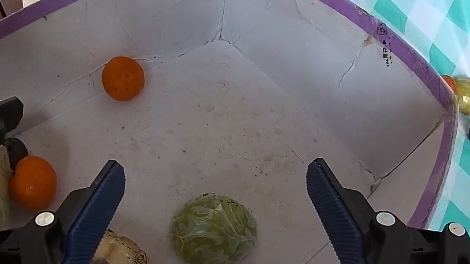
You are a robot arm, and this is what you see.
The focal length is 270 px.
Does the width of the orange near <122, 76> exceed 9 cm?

Nope.

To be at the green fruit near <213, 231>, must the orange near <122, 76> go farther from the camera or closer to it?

closer

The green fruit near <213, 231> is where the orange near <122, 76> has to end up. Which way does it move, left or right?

right

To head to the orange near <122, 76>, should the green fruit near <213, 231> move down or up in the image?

up

